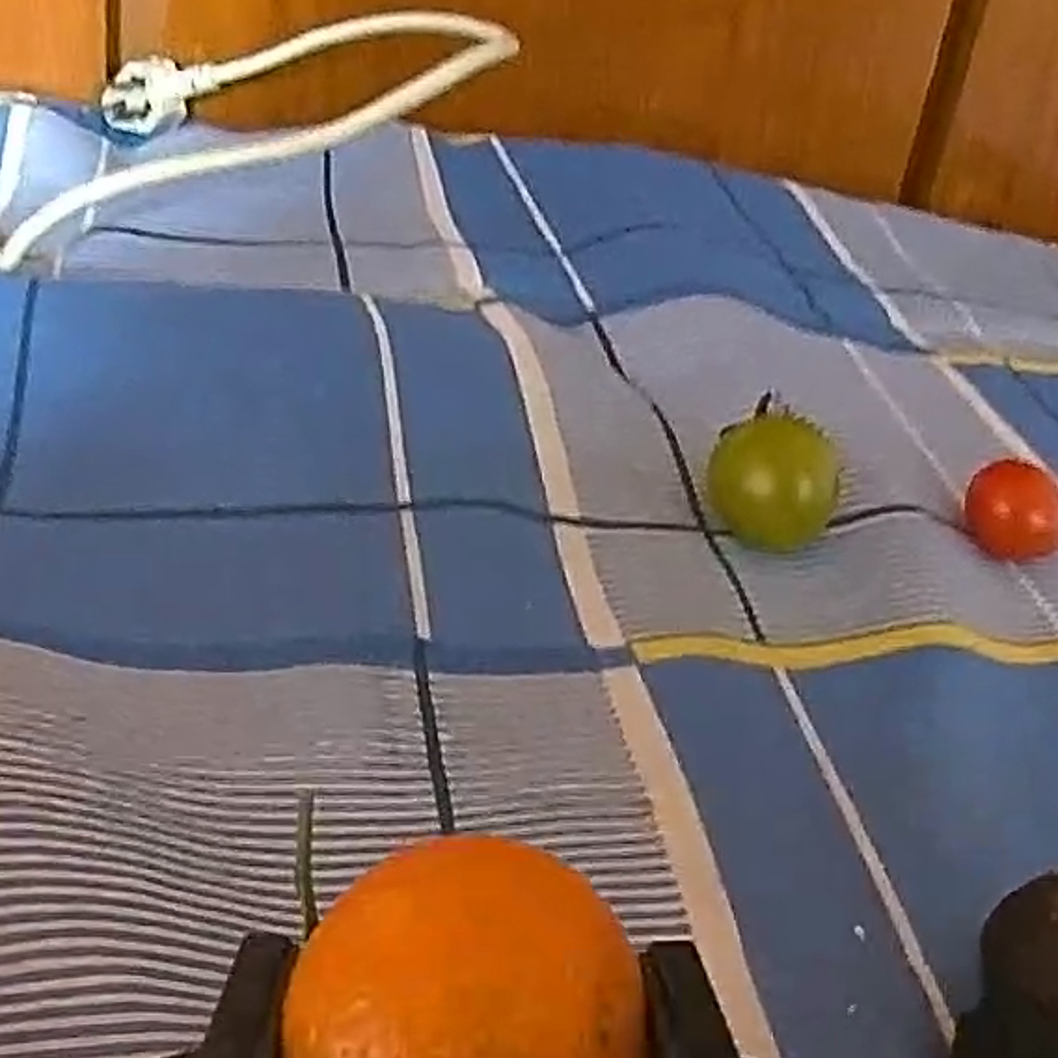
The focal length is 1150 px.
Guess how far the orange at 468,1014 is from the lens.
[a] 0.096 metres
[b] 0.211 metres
[a] 0.096 metres
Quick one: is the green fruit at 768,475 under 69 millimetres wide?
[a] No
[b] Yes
[b] Yes
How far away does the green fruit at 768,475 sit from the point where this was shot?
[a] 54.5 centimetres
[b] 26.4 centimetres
[b] 26.4 centimetres
